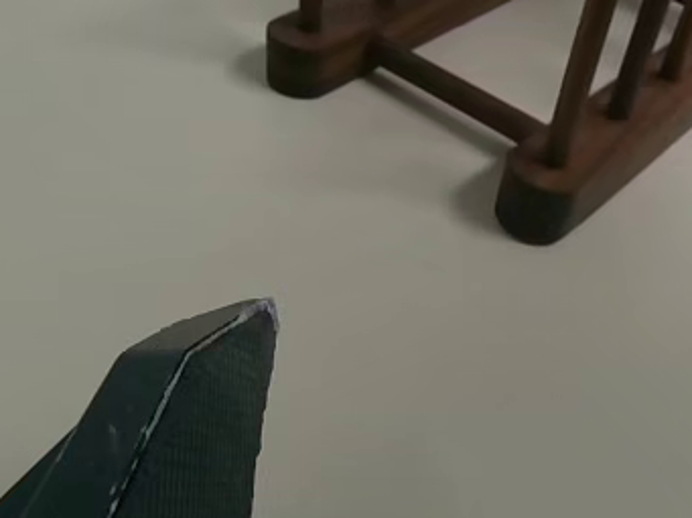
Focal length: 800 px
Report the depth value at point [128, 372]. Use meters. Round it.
0.08 m
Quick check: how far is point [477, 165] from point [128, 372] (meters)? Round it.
0.18 m
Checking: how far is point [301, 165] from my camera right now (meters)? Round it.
0.24 m
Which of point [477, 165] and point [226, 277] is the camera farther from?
point [477, 165]
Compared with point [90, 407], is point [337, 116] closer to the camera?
no
